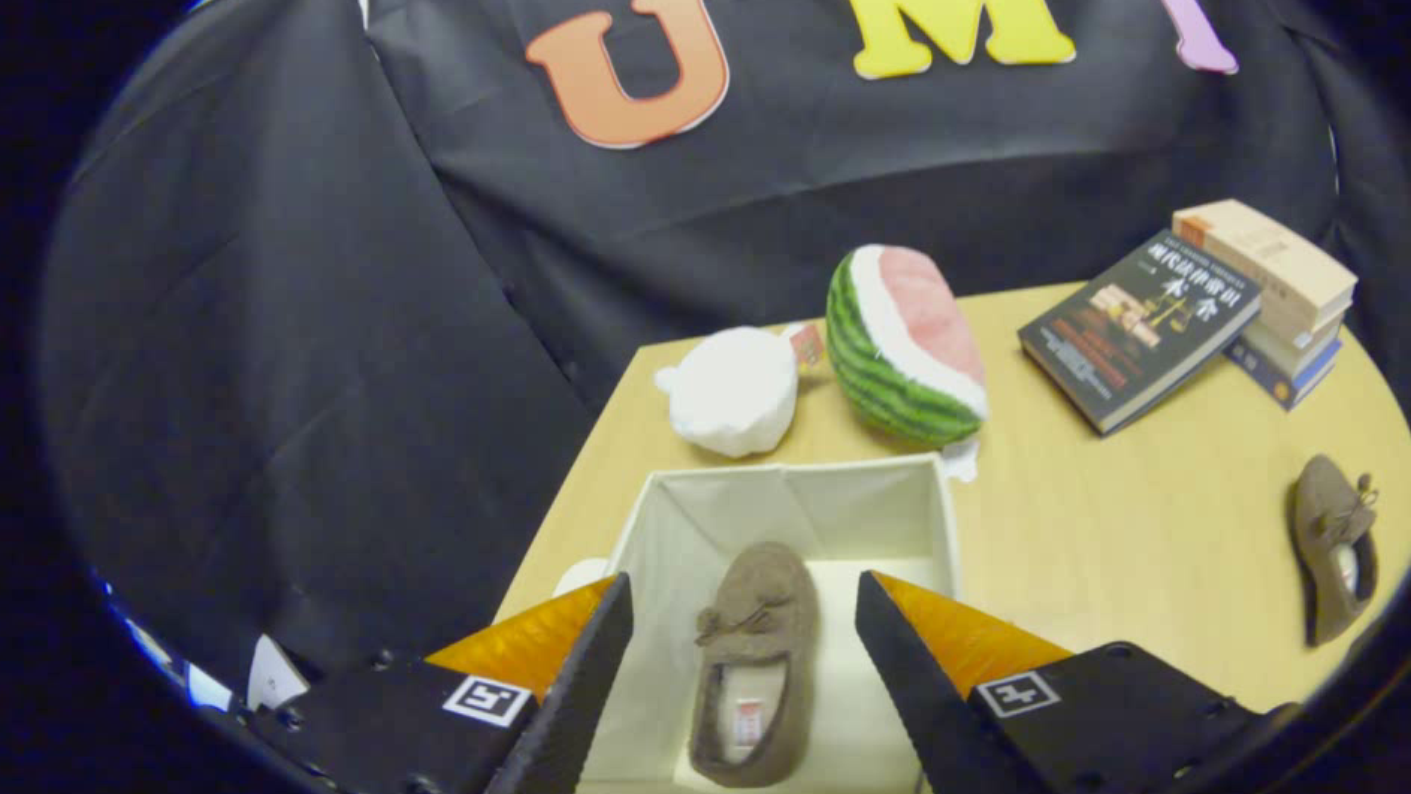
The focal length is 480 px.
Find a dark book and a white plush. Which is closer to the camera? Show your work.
Dark book: pixel (1123, 341), depth ≈ 39.4 cm
White plush: pixel (731, 382), depth ≈ 47.3 cm
Compare the depths: 39.4 < 47.3
Answer: dark book
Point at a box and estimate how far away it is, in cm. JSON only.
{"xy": [857, 513], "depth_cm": 30.7}
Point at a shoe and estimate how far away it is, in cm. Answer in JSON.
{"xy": [758, 621], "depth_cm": 30.1}
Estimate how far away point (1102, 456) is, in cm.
36.8
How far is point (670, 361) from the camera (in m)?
0.801
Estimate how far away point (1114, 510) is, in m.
0.317
